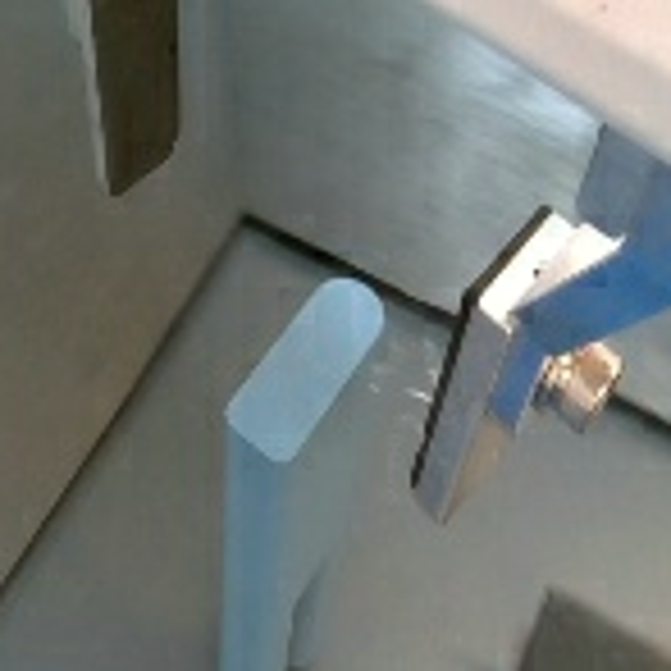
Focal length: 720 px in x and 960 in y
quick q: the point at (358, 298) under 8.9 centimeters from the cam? No.
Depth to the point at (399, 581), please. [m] Approximately 0.325 meters.
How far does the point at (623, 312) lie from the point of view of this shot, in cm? Approximately 9.7 centimeters.
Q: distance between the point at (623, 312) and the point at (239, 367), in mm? Approximately 295 millimeters.
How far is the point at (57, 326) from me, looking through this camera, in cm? Approximately 32.4 centimeters.
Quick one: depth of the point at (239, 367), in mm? Approximately 379 millimeters.
